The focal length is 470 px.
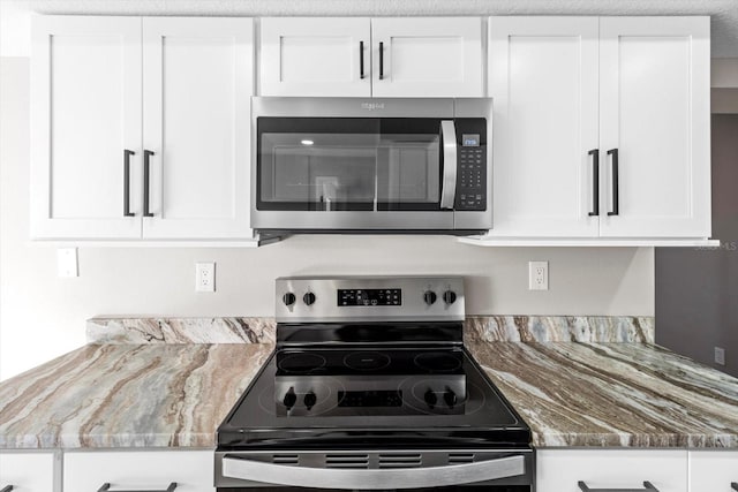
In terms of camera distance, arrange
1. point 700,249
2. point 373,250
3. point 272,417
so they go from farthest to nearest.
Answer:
point 700,249 > point 373,250 > point 272,417

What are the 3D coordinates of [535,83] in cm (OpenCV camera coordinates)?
(54, -53, 150)

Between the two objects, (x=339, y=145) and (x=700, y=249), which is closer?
(x=339, y=145)

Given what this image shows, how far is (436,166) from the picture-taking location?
1472mm

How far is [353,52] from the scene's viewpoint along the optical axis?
59.4 inches

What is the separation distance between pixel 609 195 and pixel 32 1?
1.93 metres

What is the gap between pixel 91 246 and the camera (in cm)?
151

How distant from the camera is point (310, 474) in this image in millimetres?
1074

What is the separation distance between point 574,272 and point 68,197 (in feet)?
6.08

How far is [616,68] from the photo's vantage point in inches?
59.2

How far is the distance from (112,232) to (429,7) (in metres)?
1.26

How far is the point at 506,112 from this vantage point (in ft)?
4.94

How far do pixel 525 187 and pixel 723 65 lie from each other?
1.22 metres

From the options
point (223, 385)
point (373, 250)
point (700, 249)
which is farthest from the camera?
point (700, 249)

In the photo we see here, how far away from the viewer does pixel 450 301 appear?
5.85 feet

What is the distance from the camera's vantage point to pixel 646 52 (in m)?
1.50

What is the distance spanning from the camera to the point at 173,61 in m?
1.50

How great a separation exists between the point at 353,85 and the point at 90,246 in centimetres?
100

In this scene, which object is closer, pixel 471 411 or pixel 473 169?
pixel 471 411

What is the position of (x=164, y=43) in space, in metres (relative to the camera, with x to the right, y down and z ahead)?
(-0.66, -0.66, 1.50)

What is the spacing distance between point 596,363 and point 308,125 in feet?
4.10

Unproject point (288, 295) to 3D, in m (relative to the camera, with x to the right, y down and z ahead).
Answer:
(-0.30, 0.19, 1.77)

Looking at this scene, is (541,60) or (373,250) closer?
(541,60)
